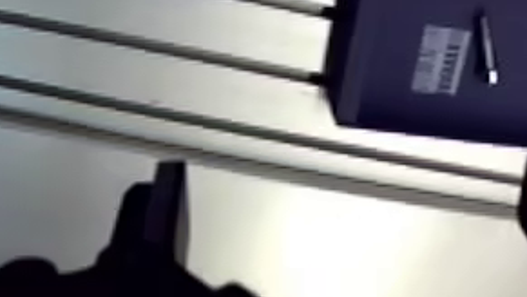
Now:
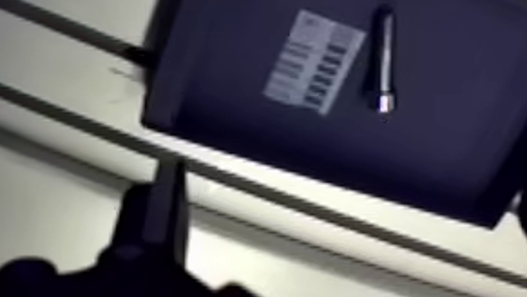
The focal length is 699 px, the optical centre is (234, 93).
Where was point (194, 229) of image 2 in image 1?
[376, 199]
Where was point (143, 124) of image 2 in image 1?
[338, 125]
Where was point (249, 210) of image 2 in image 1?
[412, 179]
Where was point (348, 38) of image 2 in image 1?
[460, 38]
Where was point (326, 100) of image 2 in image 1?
[453, 84]
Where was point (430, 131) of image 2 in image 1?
[526, 92]
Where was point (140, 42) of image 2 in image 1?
[321, 69]
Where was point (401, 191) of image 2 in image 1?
[516, 139]
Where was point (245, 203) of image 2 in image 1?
[408, 174]
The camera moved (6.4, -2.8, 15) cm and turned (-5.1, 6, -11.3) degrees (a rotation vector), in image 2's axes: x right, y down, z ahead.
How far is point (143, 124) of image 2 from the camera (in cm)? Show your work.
Match in image 1: (338, 125)
Lens distortion: small
With the camera's turn undone = (338, 125) rotated by (5.1, -6, 11.3) degrees = (262, 75)
Disparity in x = 262 - 143 = 119 px
Pixels from centre = 262 - 234 = 28 px
Depth = (focal length * move right - pixels from centre * move ahead) / disparity = (699 * 6.4 - 28 * 15) / 119 = (4473.6 - 420) / 119 = 4053.6 / 119 = 34.1 cm
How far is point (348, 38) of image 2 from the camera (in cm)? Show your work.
Match in image 1: (460, 38)
Lens distortion: too large to triangulate
Depth ≈ 34.4 cm
